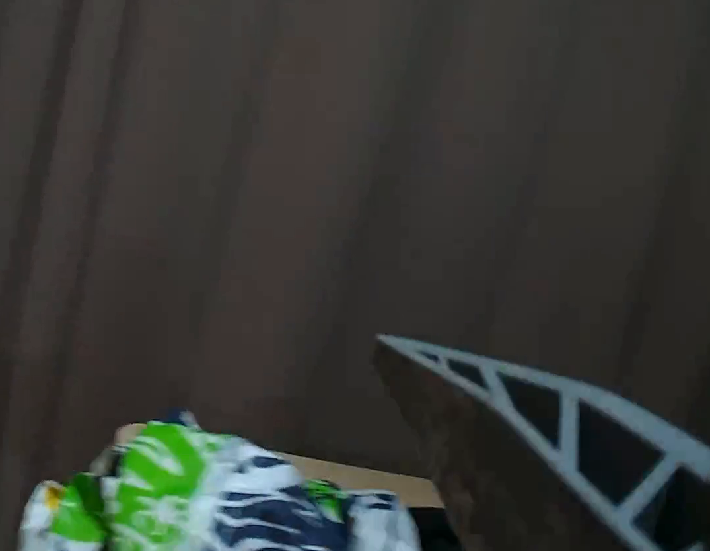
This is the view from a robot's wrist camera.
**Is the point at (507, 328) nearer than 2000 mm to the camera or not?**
yes

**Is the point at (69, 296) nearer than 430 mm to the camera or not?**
no

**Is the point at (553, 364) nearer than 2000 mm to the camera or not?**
yes

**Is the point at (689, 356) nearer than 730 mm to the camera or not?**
no

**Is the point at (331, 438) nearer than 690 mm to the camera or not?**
no

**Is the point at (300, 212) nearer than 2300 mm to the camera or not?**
yes

